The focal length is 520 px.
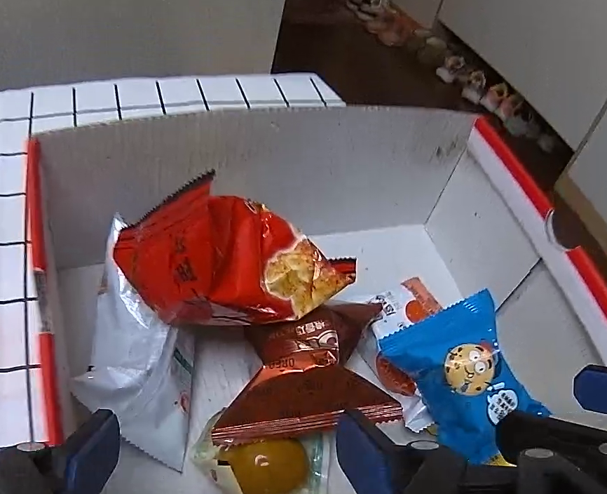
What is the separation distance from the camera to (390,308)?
0.985 feet

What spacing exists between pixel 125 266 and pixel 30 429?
3.91 inches

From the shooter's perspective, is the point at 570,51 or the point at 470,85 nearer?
the point at 570,51

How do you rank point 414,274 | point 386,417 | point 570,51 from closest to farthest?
1. point 386,417
2. point 414,274
3. point 570,51

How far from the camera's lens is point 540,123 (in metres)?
1.990

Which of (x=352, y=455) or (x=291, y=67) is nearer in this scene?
(x=352, y=455)

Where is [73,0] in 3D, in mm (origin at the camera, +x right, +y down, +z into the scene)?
(-455, -526, 929)

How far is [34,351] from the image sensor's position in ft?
0.851

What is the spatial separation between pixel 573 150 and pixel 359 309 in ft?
6.057

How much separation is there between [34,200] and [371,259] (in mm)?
229

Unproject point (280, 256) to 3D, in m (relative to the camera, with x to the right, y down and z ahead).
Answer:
(-0.011, 0.004, 0.244)

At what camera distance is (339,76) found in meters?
2.030

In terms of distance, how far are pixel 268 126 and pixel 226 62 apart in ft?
3.375

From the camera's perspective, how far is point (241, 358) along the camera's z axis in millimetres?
288

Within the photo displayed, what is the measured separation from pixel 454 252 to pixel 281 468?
0.684 ft

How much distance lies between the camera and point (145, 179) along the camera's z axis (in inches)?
10.65

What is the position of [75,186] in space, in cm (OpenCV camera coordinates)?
(-11.7, -3.3, 25.2)

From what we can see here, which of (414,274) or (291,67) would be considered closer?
(414,274)

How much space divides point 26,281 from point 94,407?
12.0 cm

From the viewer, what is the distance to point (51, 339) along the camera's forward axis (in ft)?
0.528

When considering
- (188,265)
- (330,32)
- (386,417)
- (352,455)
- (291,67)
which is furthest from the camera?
(330,32)

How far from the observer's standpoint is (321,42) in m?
2.214

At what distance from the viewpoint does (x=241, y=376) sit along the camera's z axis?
281mm
